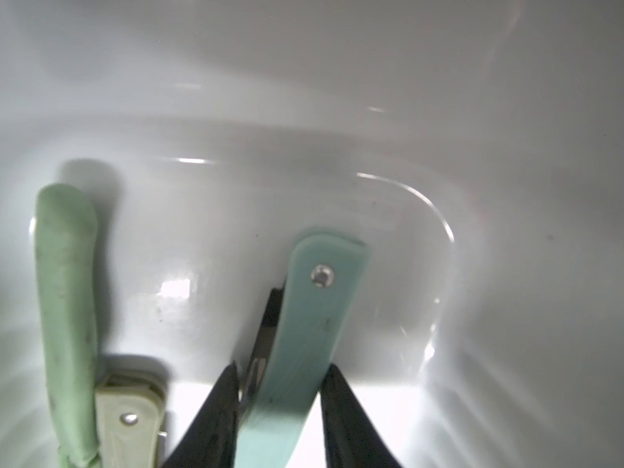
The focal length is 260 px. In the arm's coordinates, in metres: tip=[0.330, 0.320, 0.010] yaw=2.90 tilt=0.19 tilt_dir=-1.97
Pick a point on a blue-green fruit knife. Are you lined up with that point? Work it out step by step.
Blue-green fruit knife: at (306, 324)
Where the gripper would land: (285, 379)
Error right in the image ~ 0.006 m
Error up in the image ~ 0.028 m
Image right, in the arm's axes = (cos(yaw), sin(yaw)) = (cos(2.90), sin(2.90)) = (-0.971, 0.239)
Image up, in the arm's axes = (-sin(yaw), cos(yaw)) = (-0.239, -0.971)
Move = error right * image right + error up * image up = 0.006 * (-0.971, 0.239) + 0.028 * (-0.239, -0.971) = (-0.013, -0.026) m
Target = tip + move = (0.330, 0.320) + (-0.013, -0.026) = (0.317, 0.294) m
Length of the move = sqrt((-0.013)**2 + (-0.026)**2) = 0.029 m
Lined up (within 0.02 m)? 0.029 >= 0.02, so no
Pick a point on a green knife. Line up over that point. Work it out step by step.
Green knife: at (66, 303)
Where the gripper would land: (285, 379)
Error right in the image ~ -0.060 m
Error up in the image ~ 0.037 m
Image right, in the arm's axes = (cos(yaw), sin(yaw)) = (cos(2.90), sin(2.90)) = (-0.971, 0.239)
Image up, in the arm's axes = (-sin(yaw), cos(yaw)) = (-0.239, -0.971)
Move = error right * image right + error up * image up = -0.060 * (-0.971, 0.239) + 0.037 * (-0.239, -0.971) = (0.049, -0.050) m
Target = tip + move = (0.330, 0.320) + (0.049, -0.050) = (0.379, 0.270) m
Length of the move = sqrt(0.049**2 + (-0.050)**2) = 0.070 m
Already lined up (within 0.02 m)? 0.070 >= 0.02, so no
